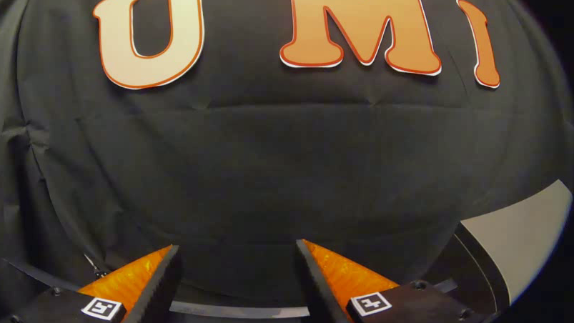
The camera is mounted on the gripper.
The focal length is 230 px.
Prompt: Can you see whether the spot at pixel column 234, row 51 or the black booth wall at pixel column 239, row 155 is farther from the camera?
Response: the black booth wall at pixel column 239, row 155

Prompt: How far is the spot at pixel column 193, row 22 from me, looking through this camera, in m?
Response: 0.347 meters

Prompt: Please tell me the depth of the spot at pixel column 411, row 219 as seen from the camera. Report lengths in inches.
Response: 20.3 inches

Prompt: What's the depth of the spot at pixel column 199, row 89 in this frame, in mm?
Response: 395 millimeters

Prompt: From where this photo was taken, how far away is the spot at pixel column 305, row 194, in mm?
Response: 479 millimeters

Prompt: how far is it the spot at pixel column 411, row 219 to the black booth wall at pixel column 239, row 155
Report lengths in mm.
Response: 453 millimeters

